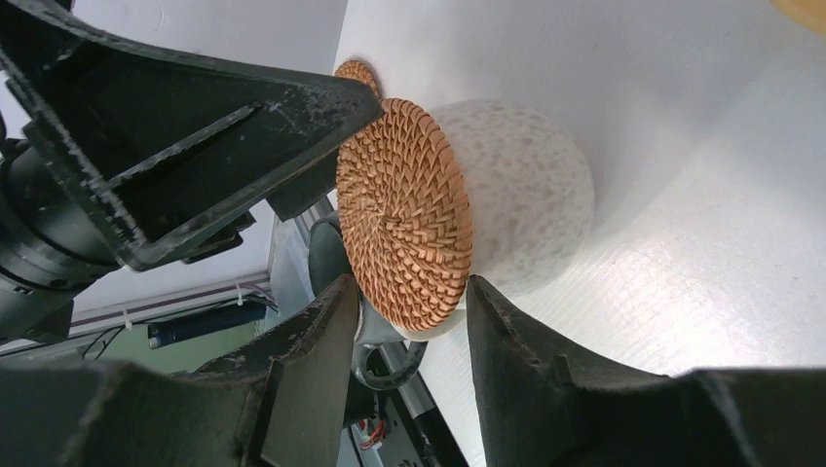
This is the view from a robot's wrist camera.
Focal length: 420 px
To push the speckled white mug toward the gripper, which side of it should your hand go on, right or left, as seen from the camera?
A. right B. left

A

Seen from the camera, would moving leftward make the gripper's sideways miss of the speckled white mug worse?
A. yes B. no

A

